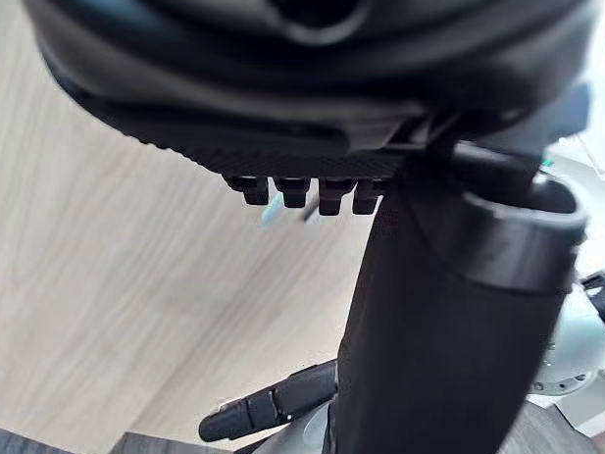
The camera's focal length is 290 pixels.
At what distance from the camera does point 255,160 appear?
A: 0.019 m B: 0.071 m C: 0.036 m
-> B
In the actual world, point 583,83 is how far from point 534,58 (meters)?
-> 0.011 m
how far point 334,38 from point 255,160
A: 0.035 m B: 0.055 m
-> A
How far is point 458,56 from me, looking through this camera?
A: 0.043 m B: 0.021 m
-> A
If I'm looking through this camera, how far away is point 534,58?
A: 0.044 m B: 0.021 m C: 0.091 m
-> A
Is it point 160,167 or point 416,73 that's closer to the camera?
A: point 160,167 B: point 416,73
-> B
